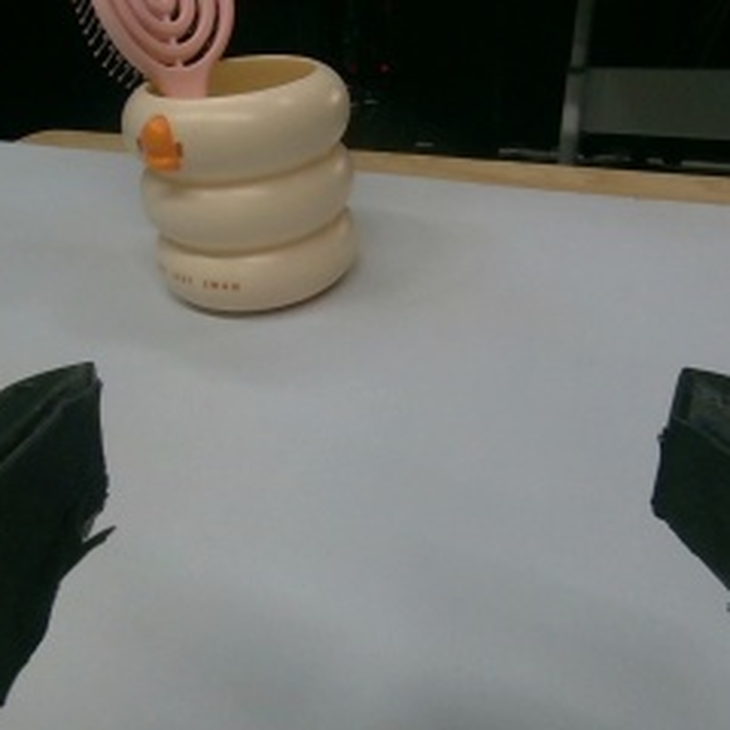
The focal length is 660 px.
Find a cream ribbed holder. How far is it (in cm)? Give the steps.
Position in the image: (247, 174)
Edge pixels: (148, 213), (347, 157)
Size in pixels = sqrt((347 - 148)^2 + (213 - 157)^2) = 207 px
Real size: about 9.3 cm
Distance = focal length * real size / size in pixels = 660 * 9.3 / 207 = 29.7 cm
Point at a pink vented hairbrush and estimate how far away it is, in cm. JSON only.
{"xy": [168, 34], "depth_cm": 26.5}
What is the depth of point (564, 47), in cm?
151.6
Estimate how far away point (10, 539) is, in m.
0.069
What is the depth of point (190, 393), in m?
0.270
